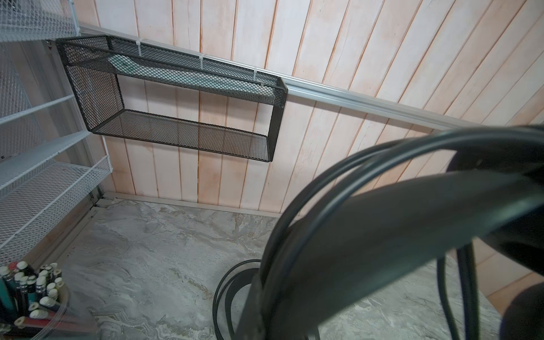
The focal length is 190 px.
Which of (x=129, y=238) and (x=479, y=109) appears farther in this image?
(x=479, y=109)

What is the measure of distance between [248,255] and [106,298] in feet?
0.97

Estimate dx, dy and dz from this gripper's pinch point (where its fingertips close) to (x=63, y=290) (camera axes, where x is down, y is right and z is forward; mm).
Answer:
(82, -251, 142)

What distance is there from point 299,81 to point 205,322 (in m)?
0.50

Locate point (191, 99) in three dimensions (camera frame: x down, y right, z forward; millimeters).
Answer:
(-171, -180, 458)

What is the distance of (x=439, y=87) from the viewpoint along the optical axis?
471mm

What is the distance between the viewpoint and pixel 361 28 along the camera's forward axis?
1.313ft

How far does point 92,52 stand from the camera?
0.912 ft

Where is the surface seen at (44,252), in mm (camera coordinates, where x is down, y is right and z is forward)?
(160, -494, 423)

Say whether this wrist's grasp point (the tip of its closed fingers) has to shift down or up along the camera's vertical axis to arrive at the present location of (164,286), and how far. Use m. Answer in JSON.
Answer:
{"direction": "down", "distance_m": 0.170}

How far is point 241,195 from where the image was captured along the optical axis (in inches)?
24.50

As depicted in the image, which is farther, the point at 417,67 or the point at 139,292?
the point at 417,67

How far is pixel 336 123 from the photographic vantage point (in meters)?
0.51

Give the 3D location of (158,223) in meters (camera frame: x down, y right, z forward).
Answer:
(0.121, -0.292, 0.518)

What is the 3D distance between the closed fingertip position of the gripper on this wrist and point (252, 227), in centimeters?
48.8

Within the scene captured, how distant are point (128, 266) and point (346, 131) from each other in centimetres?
61.4

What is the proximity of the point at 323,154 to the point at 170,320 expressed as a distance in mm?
512

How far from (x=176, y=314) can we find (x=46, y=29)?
1.550ft

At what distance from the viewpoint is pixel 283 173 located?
1.929 ft

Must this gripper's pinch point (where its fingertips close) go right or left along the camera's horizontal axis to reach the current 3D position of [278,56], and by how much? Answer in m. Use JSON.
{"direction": "right", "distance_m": 0.027}

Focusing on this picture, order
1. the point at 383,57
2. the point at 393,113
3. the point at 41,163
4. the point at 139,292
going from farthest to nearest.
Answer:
the point at 393,113 > the point at 383,57 > the point at 139,292 > the point at 41,163

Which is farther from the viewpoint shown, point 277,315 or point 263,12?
point 263,12

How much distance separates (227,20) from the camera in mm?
380

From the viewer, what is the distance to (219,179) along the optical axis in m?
0.59

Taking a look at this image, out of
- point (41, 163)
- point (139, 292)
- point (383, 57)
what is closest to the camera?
point (41, 163)

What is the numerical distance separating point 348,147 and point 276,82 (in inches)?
11.58

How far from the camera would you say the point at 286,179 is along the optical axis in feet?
1.97
